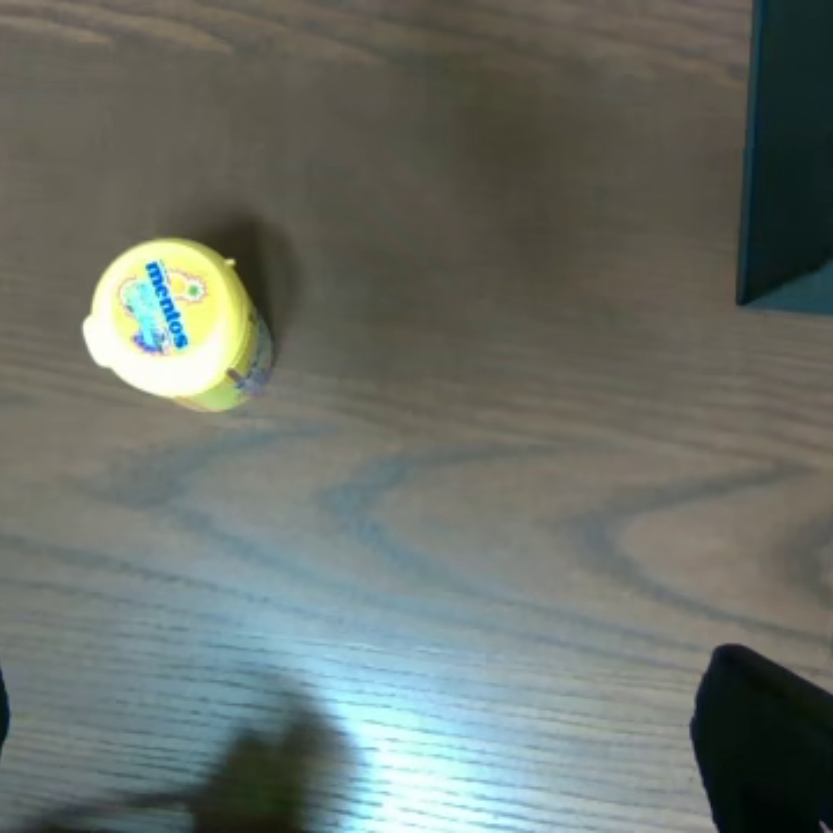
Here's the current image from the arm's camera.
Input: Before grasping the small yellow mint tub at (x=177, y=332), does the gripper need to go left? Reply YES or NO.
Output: YES
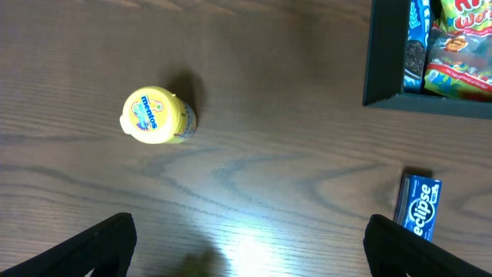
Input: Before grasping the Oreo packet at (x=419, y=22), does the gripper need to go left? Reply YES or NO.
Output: NO
